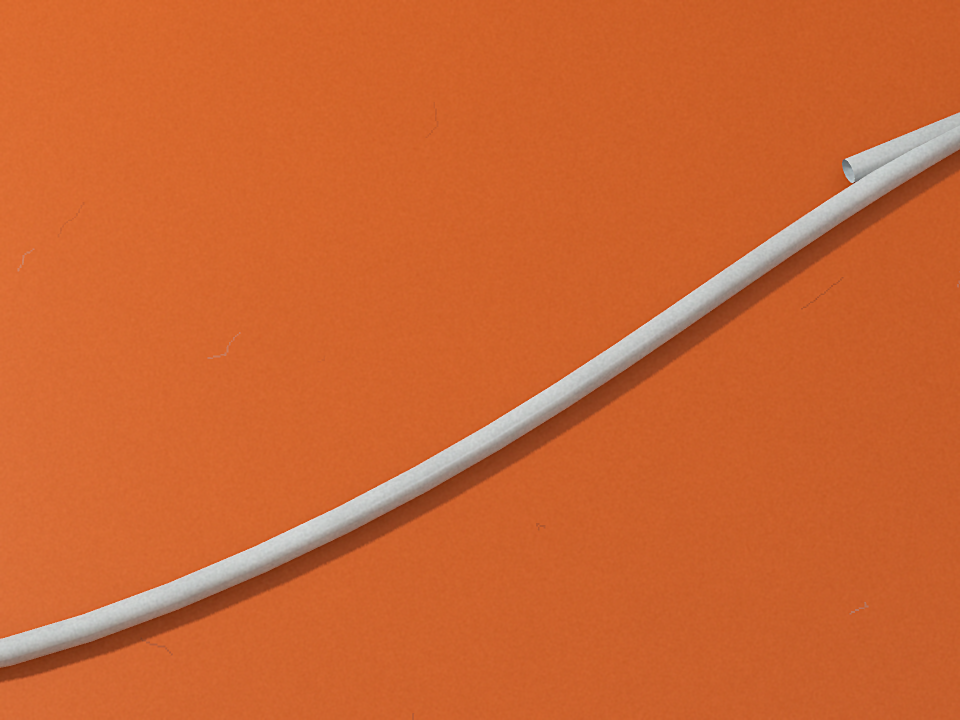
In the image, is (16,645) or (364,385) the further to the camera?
(364,385)

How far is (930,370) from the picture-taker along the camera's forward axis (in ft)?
1.800

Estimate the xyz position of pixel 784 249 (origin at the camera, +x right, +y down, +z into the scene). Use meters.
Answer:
(0.074, -0.027, 0.554)

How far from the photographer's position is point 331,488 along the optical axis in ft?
1.752

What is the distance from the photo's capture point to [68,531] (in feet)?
1.735

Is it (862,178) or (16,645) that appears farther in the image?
(862,178)

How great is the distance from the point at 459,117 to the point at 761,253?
0.084 meters

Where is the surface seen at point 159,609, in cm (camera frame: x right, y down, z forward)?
(-7.2, 5.6, 51.6)

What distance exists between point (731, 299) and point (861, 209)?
0.040m

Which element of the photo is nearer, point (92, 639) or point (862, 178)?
point (92, 639)

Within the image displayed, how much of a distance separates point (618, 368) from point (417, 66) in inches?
3.85

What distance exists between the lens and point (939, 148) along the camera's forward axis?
566 mm

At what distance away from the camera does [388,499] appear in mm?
527

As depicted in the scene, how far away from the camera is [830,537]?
53.1 centimetres

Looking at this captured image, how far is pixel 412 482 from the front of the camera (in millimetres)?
528

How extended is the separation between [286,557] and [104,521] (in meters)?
0.044

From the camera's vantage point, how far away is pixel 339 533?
525 mm

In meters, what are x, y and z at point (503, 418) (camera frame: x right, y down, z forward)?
(0.005, 0.014, 0.536)

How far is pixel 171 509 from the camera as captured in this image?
20.92 inches

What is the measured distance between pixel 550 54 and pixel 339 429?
115 millimetres

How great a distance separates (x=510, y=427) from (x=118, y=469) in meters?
0.092
